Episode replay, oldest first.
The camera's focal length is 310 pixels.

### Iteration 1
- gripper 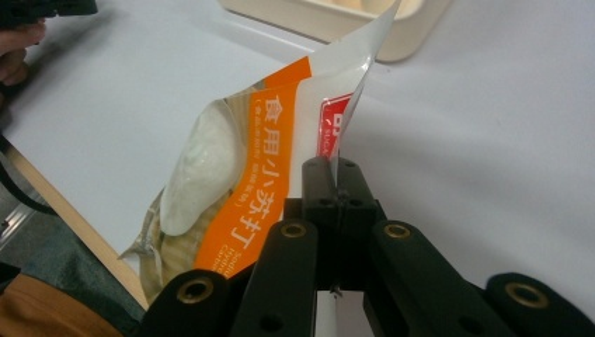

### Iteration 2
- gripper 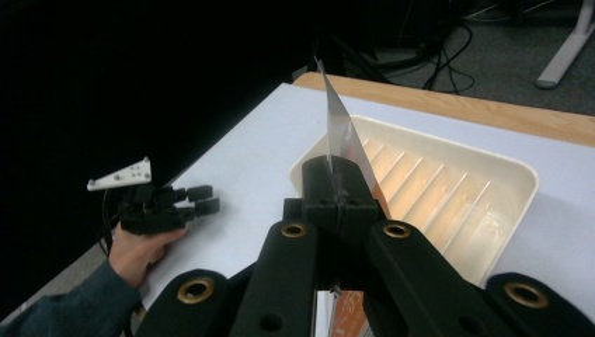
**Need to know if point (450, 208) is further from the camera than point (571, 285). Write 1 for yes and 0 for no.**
1

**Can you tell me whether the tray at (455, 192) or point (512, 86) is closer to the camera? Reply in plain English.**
Comparing how far the tray at (455, 192) and point (512, 86) are from the camera, the nearer is the tray at (455, 192).

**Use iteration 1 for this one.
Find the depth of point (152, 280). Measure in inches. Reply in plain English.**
Point (152, 280) appears at a camera distance of 8.2 inches.

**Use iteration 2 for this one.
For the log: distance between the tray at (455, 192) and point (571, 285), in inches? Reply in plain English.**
Measured in 3D, the distance from the tray at (455, 192) to point (571, 285) is 5.2 inches.

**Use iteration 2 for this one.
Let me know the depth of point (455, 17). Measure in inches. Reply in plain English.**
The z-distance from the camera to point (455, 17) is 67.8 inches.

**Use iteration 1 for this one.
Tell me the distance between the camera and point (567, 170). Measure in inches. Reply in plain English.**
The distance between the camera and point (567, 170) comes out to 6.9 inches.

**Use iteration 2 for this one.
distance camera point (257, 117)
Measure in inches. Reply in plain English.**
The distance from the camera to point (257, 117) is 26.5 inches.

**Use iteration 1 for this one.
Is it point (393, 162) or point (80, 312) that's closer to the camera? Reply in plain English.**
From the camera's viewpoint, the closer of point (393, 162) and point (80, 312) is point (393, 162).

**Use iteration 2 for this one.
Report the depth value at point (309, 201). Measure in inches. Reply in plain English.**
The distance between the lens and point (309, 201) is 3.3 inches.

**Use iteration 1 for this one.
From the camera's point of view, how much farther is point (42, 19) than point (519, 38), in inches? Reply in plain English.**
From the viewpoint, point (42, 19) is farther than point (519, 38) by approximately 4.2 inches.

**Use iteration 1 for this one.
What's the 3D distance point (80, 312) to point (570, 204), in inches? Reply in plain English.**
The 3D distance between point (80, 312) and point (570, 204) comes to 15.4 inches.

